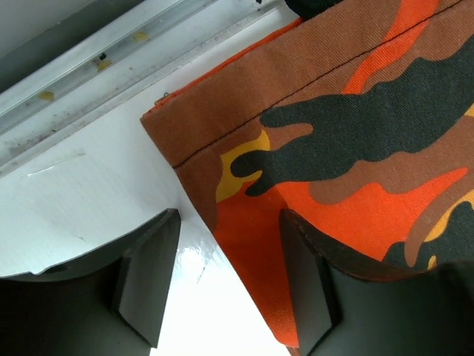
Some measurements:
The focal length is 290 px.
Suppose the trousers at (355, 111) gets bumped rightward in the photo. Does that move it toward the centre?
no
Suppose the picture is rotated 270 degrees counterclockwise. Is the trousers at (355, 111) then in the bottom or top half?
bottom
